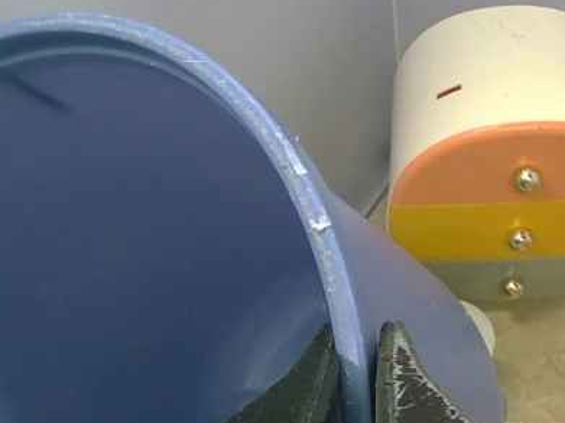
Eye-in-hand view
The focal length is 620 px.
<question>Distance, the spot at pixel column 549, row 266 to the spot at pixel column 512, row 394?
[A] 13.0 centimetres [B] 25.0 centimetres</question>
<answer>[A] 13.0 centimetres</answer>
<question>Depth order question: does the spot at pixel column 549, row 266 come after the spot at pixel column 90, row 215 going away from the camera?
[A] Yes [B] No</question>
<answer>[A] Yes</answer>
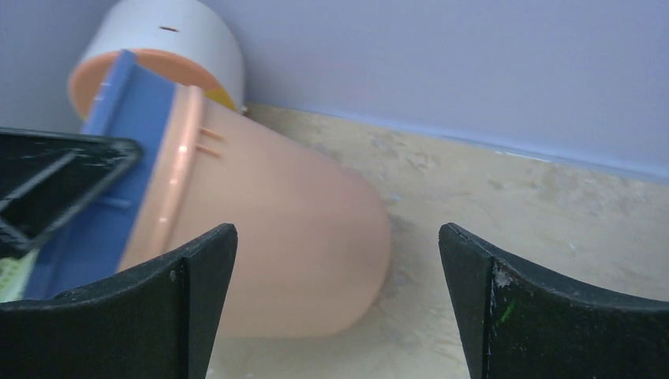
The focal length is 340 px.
<question>Distance, the spot at pixel column 424, row 187 to the spot at pixel column 216, row 230?
[A] 23.7 centimetres [B] 12.0 centimetres [C] 46.7 centimetres</question>
<answer>[C] 46.7 centimetres</answer>
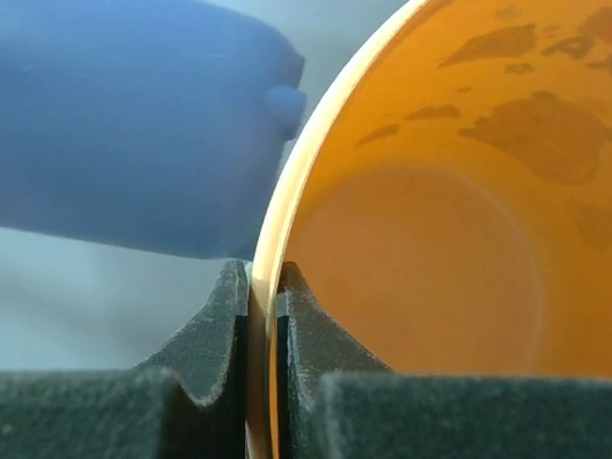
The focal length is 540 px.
<question>Distance, the spot at pixel column 218, row 150 to the spot at pixel column 474, row 350?
[A] 46.8 centimetres [B] 22.7 centimetres [C] 32.6 centimetres</question>
<answer>[B] 22.7 centimetres</answer>
